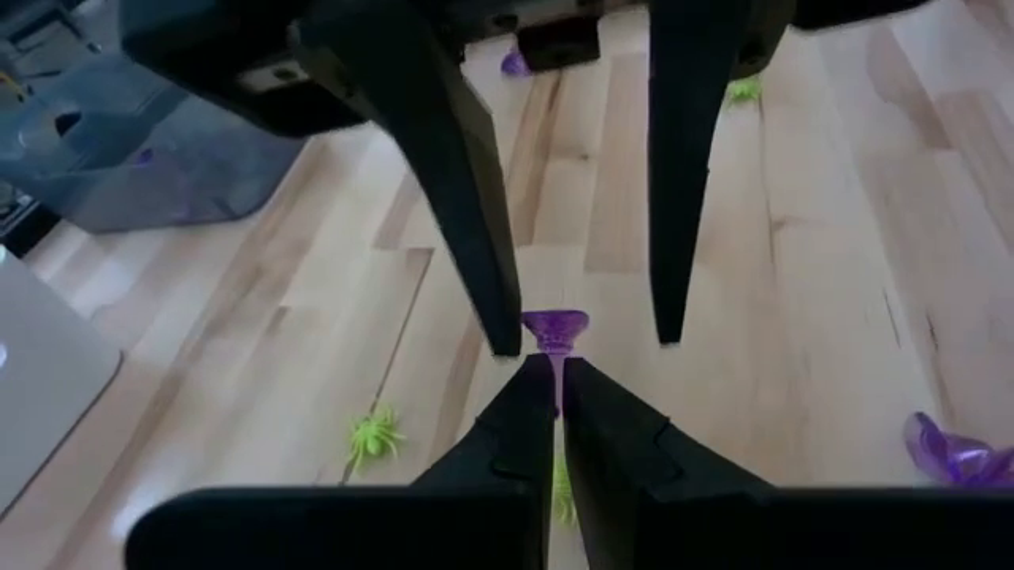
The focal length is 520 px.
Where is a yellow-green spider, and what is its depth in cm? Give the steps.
Pixel: (374, 429)
Opposite edges: (350, 446), (394, 428)
Size in the image = √((394 - 350)² + (446 - 428)²) = 48 px
True size ≈ 2.0 cm
Distance from the camera = focal length · true size / size in the image = 520 · 2.0 / 48 = 21.7 cm
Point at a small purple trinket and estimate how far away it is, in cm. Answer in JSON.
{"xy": [956, 458], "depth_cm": 16.5}
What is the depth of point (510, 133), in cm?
35.0
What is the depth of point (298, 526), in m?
0.035
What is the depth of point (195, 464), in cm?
23.9
